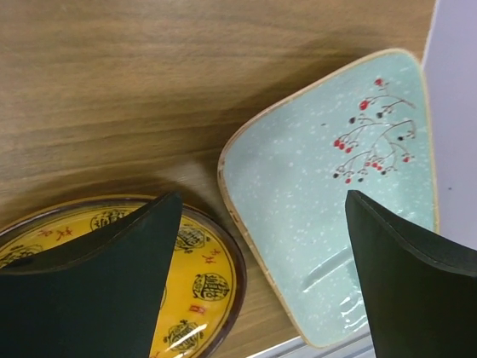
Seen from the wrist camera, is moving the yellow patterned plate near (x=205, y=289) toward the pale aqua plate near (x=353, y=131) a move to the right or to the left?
Right
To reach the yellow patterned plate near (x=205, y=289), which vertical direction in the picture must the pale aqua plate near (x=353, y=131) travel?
Down
